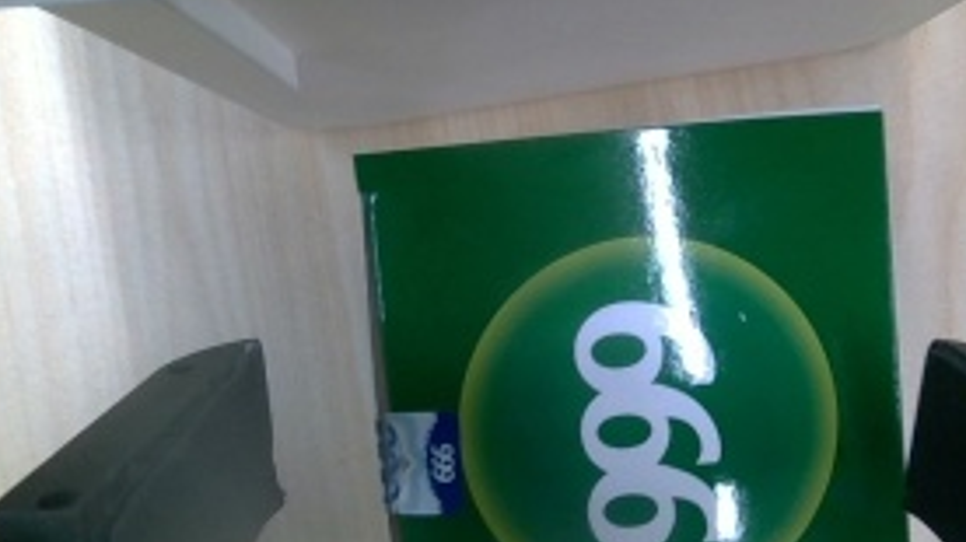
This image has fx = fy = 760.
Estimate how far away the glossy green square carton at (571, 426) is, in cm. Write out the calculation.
Real size ~ 7.5 cm
Endpoints: (383, 442), (896, 400)
Size in pixels = sqrt((896 - 383)**2 + (442 - 400)**2) = 515 px
Depth = focal length * real size / size in pixels = 760 * 7.5 / 515 = 11.1 cm
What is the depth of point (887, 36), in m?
0.167
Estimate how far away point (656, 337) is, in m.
0.109
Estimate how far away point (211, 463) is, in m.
0.080
